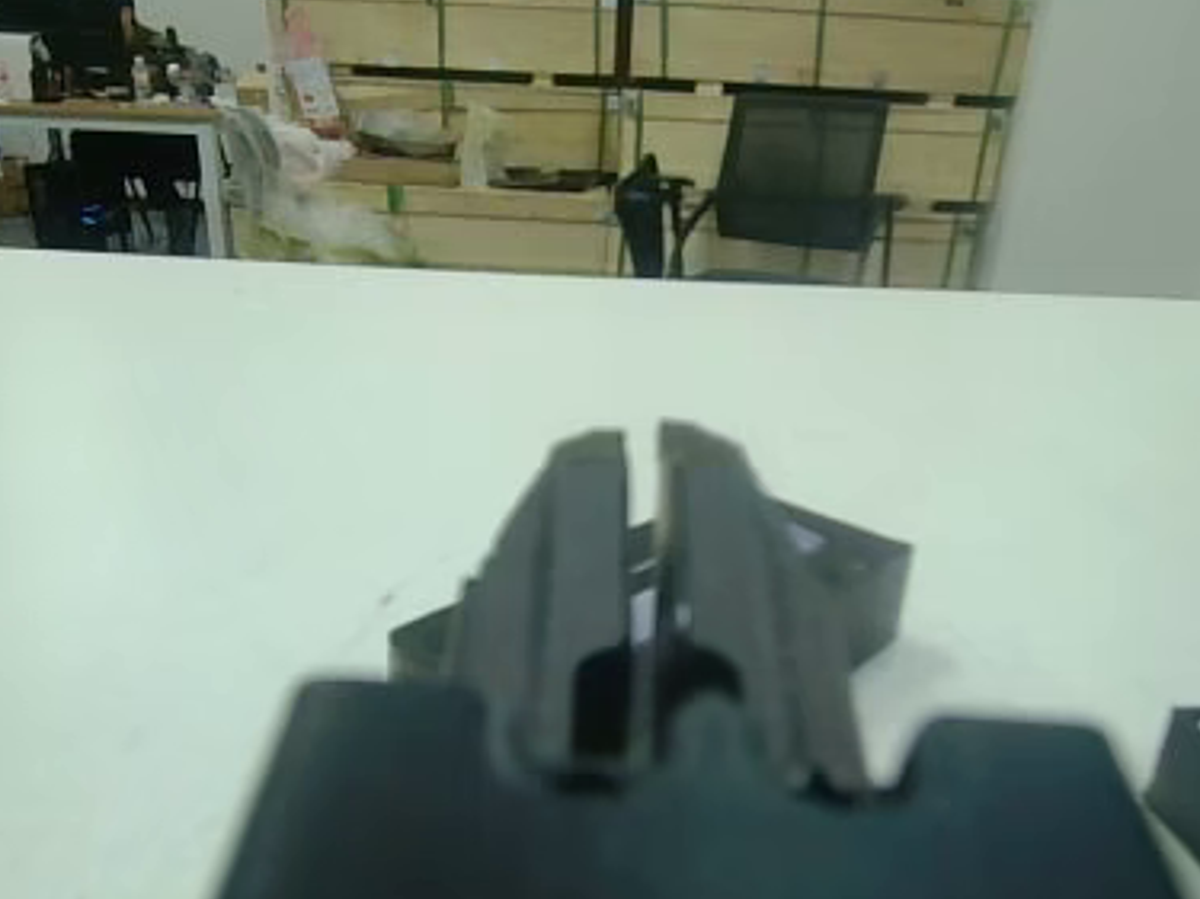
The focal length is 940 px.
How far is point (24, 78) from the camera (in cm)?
267.7
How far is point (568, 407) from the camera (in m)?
0.395
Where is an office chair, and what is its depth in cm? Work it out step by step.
Location: (798, 183)
Opposite edges: (622, 184), (872, 187)
Apparent size = sqrt((872 - 622)**2 + (187 - 184)**2) = 250 px
Real size ~ 61.9 cm
Depth = focal length * real size / apparent size = 940 * 61.9 / 250 = 232.7 cm
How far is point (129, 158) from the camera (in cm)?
282.9
